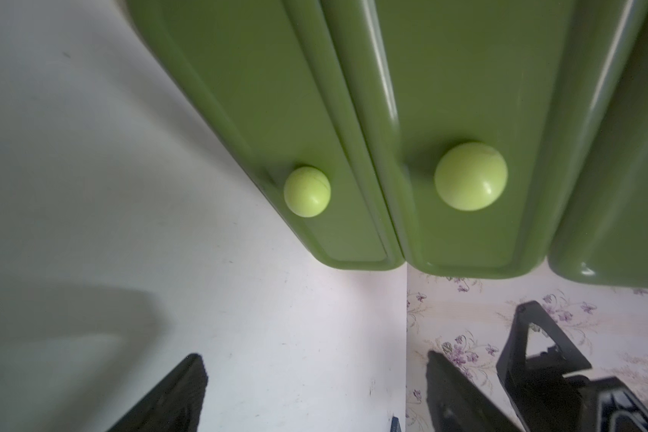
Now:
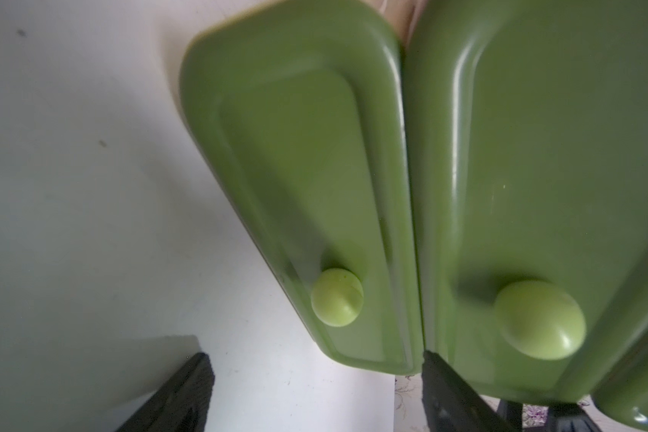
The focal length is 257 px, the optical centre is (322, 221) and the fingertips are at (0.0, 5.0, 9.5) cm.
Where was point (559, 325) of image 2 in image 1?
[483, 176]
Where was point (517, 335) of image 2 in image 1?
[450, 194]
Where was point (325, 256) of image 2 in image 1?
[292, 157]
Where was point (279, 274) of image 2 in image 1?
[258, 182]
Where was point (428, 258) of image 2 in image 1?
[376, 143]
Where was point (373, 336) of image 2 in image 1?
[355, 236]
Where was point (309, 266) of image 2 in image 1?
[280, 168]
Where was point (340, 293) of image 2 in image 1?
[305, 184]
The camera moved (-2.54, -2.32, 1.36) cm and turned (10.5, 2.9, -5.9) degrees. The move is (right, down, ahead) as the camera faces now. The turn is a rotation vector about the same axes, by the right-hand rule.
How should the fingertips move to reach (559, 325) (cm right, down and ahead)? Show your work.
Match in image 1: (483, 176)
Lens distortion: small
With the camera's turn undone = (483, 176) rotated by (-10.5, -2.9, 5.9) degrees = (465, 240)
Shift in x = 465 - 559 = -94 px
Pixels from centre = 465 - 322 = 143 px
Depth = (focal length * move right - pixels from centre * move ahead) / shift = (257 * (-2.54) - 143 * 1.36) / (-94) = (-652.78 - 194.48) / (-94) = -847.26 / (-94) = 9.0 cm
Right of the camera: about 8.4 cm
Down from the camera: about 3.4 cm
From the fingertips = (right, down, depth) - fingertips = (8.4, 3.4, 9.0) - (0.0, 5.0, 9.5) = (8.4, -1.6, -0.5) cm
Between the fingers? no
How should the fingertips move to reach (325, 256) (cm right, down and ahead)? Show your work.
Match in image 1: (292, 157)
Lens distortion: small, but non-square pixels can throw off triangulation
Depth: about 11.2 cm
Right of the camera = (x - centre x) * depth / focal length = (325 - 322) * 11.2 / 257 = 0.1 cm
Down from the camera = (y - centre y) * depth / focal length = (256 - 221) * 11.2 / 257 = 1.5 cm
From the fingertips = (right, down, depth) - fingertips = (0.1, 1.5, 11.2) - (0.0, 5.0, 9.5) = (0.1, -3.5, 1.7) cm
Between the fingers? no
